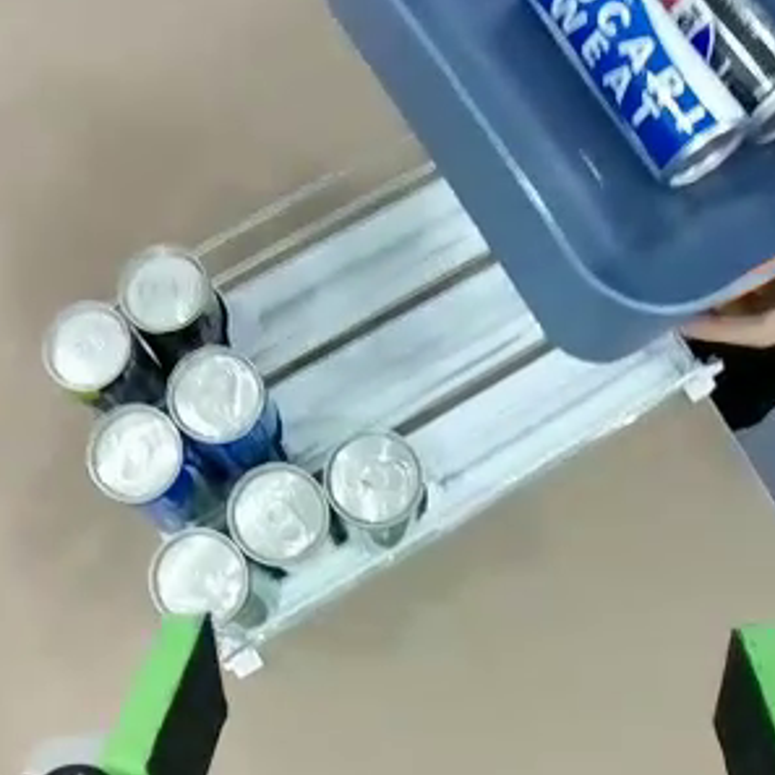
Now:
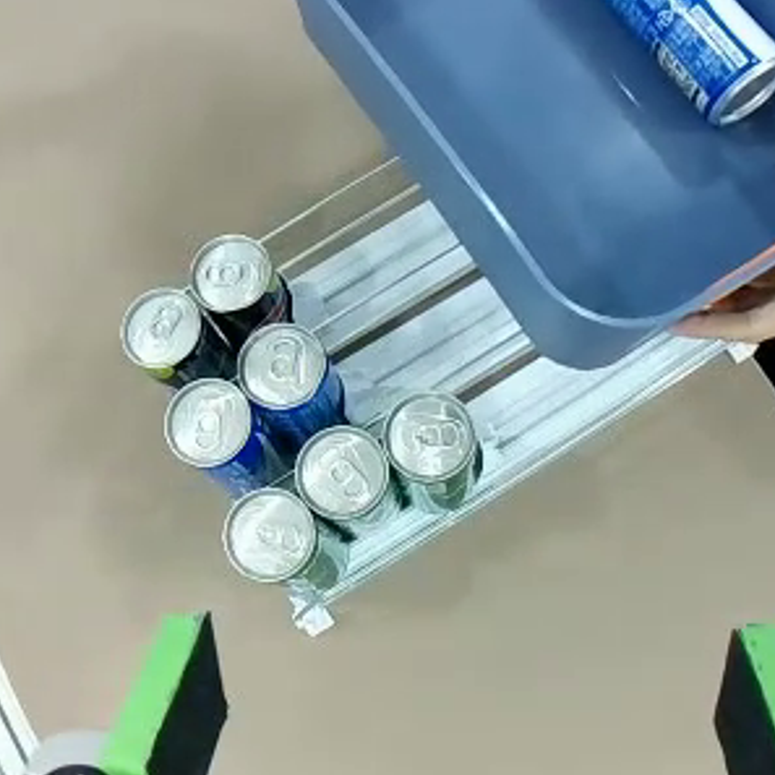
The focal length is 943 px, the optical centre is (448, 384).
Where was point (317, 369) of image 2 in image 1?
[254, 400]
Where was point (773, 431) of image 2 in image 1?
[721, 466]
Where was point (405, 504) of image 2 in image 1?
[342, 542]
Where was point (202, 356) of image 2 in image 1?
[131, 379]
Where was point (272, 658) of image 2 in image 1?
hidden
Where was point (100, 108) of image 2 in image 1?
[34, 100]
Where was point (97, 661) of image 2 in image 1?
[14, 692]
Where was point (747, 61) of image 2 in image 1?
moved
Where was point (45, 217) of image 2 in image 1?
out of view
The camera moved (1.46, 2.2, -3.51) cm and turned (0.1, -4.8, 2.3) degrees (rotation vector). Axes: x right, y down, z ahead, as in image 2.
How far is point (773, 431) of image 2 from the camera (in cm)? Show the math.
In image 1: (721, 466)
Lens distortion: too large to triangulate
Depth by eye ≈ 65.7 cm
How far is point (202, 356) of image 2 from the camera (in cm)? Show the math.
In image 1: (131, 379)
Lens distortion: too large to triangulate
Depth by eye ≈ 57.0 cm
